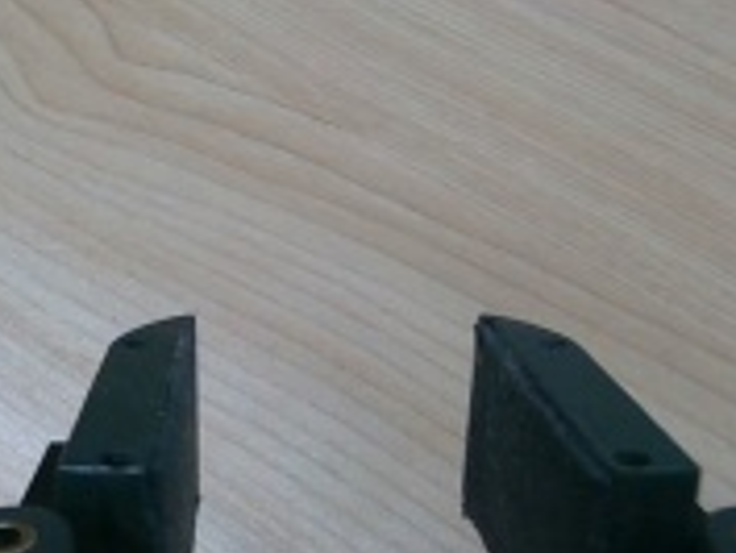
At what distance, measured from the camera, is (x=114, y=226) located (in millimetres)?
194

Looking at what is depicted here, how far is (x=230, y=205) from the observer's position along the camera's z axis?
0.201 m

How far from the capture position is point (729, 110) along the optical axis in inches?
9.29

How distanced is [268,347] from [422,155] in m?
0.065

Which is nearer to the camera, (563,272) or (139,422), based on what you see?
(139,422)

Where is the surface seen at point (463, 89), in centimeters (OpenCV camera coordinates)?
(2.3, -4.6, 23.2)

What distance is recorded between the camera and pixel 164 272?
0.188m

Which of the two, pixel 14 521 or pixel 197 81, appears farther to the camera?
pixel 197 81

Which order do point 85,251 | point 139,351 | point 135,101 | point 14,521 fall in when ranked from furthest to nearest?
1. point 135,101
2. point 85,251
3. point 139,351
4. point 14,521

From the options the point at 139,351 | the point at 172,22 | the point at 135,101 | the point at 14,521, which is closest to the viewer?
the point at 14,521

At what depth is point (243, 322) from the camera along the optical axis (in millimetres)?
181

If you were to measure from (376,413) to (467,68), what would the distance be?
10.5 centimetres

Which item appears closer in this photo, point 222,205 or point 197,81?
point 222,205

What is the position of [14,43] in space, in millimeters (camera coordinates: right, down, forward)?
(-92, -61, 230)

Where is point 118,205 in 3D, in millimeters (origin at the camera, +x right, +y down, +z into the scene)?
(-56, -16, 198)

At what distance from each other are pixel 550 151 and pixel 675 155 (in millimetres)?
29

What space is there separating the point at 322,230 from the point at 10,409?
0.076 m

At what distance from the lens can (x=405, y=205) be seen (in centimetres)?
20.6

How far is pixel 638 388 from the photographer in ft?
0.593

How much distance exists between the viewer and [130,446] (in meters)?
0.075

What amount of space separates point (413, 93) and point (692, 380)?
0.096 m

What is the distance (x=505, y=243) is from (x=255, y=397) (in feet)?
0.217

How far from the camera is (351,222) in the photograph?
0.201m
